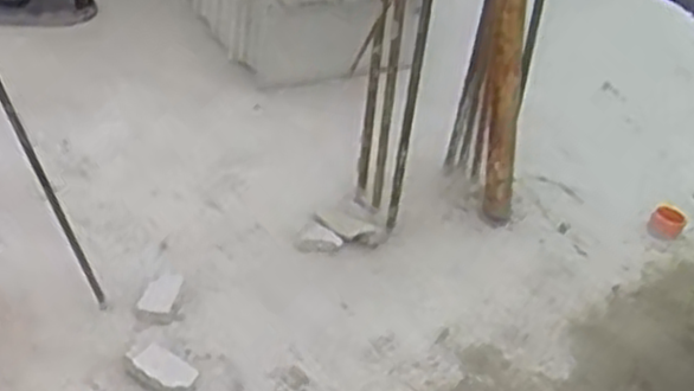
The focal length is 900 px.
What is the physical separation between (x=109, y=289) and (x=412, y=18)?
63.4 cm

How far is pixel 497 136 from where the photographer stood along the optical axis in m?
1.625

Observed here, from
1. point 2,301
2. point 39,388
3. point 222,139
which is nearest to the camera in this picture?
point 39,388

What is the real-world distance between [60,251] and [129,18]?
2.841 ft

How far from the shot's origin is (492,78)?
1615 mm

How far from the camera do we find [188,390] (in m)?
1.240

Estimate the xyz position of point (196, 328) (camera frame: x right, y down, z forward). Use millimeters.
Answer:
(-224, 198, 1326)

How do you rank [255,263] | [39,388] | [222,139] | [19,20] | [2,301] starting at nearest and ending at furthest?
[39,388]
[2,301]
[255,263]
[222,139]
[19,20]

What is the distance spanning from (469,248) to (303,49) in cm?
52.6

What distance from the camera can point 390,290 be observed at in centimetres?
142.8

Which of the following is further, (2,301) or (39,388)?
(2,301)

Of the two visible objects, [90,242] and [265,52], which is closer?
[90,242]

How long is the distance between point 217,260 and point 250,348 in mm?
207

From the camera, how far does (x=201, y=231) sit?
151.6 centimetres

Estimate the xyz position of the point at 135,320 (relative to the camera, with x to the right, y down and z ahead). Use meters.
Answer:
(-0.312, 0.185, 1.320)

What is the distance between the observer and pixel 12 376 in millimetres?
1219

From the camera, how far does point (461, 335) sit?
134.5 centimetres

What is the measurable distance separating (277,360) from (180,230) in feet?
1.094

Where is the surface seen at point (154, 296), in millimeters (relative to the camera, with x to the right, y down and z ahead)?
(-291, 153, 1353)

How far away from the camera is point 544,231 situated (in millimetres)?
1670

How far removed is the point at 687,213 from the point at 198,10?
3.798ft

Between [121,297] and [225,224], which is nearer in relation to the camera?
[121,297]

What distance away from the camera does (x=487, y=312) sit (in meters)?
1.431
